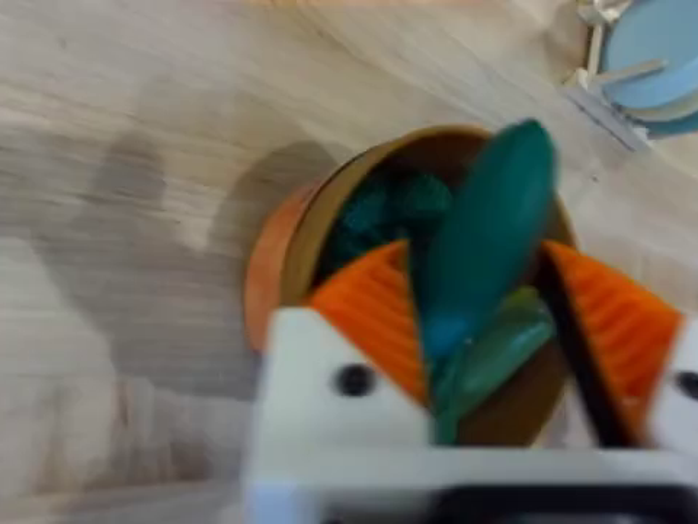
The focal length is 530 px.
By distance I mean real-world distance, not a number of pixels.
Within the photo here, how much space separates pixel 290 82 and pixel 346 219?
9.6cm

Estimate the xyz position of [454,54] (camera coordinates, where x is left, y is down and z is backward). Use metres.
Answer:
(-0.073, -0.144, -0.371)

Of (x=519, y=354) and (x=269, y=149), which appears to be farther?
(x=269, y=149)

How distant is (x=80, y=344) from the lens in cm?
21.8

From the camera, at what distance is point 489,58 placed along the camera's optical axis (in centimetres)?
39.5

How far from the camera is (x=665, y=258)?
0.551 metres

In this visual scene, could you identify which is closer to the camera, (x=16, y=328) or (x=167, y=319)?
(x=16, y=328)

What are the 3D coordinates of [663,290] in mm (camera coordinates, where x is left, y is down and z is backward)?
(-321, 29, -546)

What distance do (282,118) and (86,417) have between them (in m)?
0.173

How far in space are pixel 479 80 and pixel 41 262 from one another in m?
0.309

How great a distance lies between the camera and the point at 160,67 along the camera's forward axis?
0.806 ft

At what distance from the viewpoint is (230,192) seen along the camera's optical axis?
263 mm

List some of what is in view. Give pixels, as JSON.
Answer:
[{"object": "bucket", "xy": [278, 249]}, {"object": "vegetable", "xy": [486, 232]}]

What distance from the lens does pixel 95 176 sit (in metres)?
0.226

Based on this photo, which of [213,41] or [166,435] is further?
[213,41]

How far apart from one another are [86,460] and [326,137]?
19.9cm

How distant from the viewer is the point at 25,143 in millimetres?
210

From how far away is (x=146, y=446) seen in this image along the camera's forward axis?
23.1 cm
